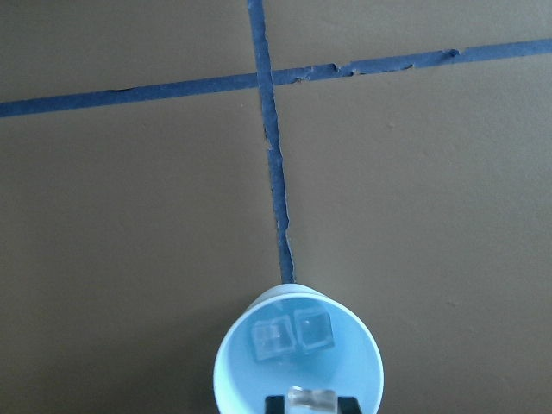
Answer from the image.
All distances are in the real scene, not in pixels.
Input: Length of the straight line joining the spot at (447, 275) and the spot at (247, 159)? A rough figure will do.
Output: Approx. 0.15m.
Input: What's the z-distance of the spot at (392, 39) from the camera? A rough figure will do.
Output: Approx. 0.27m.
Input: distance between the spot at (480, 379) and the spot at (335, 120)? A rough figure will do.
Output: Approx. 0.20m.
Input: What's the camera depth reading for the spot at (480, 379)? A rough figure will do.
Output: Approx. 0.26m.
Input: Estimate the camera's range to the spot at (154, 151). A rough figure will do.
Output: Approx. 0.26m.
